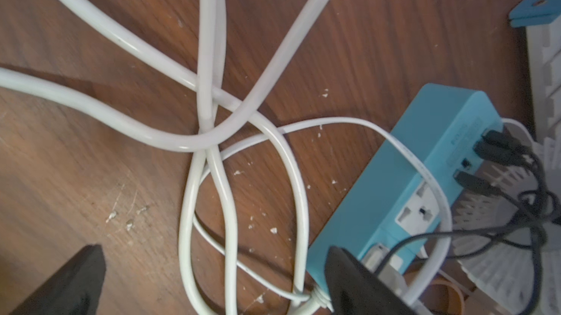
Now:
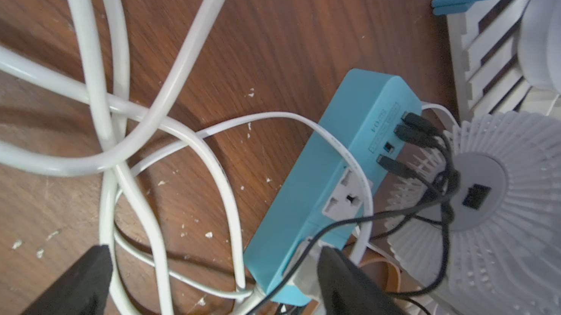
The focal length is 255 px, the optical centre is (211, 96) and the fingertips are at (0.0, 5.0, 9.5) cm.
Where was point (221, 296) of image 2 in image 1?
[280, 294]
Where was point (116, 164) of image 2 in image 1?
[211, 146]
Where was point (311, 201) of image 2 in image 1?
[384, 207]
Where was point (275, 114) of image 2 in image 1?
[347, 120]
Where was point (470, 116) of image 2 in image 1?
[551, 134]
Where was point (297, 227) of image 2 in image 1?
[369, 233]
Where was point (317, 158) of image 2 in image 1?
[389, 166]
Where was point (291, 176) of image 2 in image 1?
[360, 181]
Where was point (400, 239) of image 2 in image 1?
[481, 264]
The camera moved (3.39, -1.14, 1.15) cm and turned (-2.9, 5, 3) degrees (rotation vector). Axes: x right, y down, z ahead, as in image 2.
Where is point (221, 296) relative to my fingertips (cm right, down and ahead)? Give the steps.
In image 1: (280, 294)
Lens distortion: small
Without the rotation = (280, 294) rotated by (2.9, -5, -3) degrees = (264, 267)
Parallax in x = 264 − 221 = 43 px
Pixels from centre = 264 − 211 = 53 px
Depth = (focal length × move right − pixels from centre × move ahead) / parallax = (255 × 3.39 − 53 × 1.15) / 43 = (864.45 − 60.95) / 43 = 803.5 / 43 = 18.7 cm
Right of the camera ≈ 0.7 cm
Down from the camera ≈ 13.8 cm
Offset = (right, down, depth) − fingertips = (0.7, 13.8, 18.7) − (0.0, 5.0, 9.5) = (0.7, 8.8, 9.2) cm
Is that point where the fingertips would close? no
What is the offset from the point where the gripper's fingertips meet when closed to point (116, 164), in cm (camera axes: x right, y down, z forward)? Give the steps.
In image 1: (211, 146)
Lens distortion: small
Without the rotation = (211, 146) rotated by (2.9, -5, -3) degrees = (191, 133)
Parallax in x = 191 − 116 = 75 px
Pixels from centre = 191 − 211 = -20 px
Depth = (focal length × move right − pixels from centre × move ahead) / parallax = (255 × 3.39 − (-20) × 1.15) / 75 = (864.45 − (-23)) / 75 = 887.45 / 75 = 11.8 cm
Right of the camera = (x − centre x) × depth / focal length = (116 − 211) × 11.8 / 255 = -4.4 cm
Down from the camera = (y − centre y) × depth / focal length = (164 − 96) × 11.8 / 255 = 3.1 cm
Offset = (right, down, depth) − fingertips = (-4.4, 3.1, 11.8) − (0.0, 5.0, 9.5) = (-4.4, -1.9, 2.3) cm
Is that point where the fingertips would close? no
